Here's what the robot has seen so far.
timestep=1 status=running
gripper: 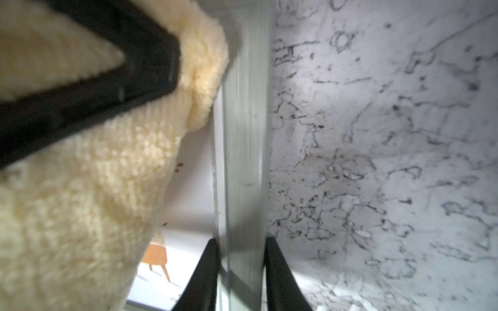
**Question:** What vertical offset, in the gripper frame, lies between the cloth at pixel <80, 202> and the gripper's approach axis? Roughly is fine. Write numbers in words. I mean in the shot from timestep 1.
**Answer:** five centimetres up

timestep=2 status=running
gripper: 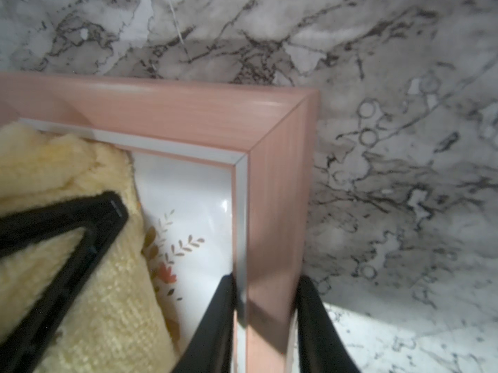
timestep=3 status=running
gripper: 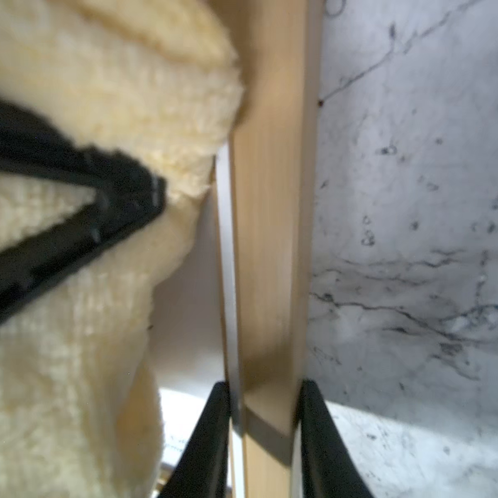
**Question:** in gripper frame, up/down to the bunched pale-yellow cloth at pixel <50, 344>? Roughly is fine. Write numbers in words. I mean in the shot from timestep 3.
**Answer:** five centimetres up

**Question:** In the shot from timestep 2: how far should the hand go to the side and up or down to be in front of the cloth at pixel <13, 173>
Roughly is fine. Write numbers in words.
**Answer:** eight centimetres left, five centimetres up

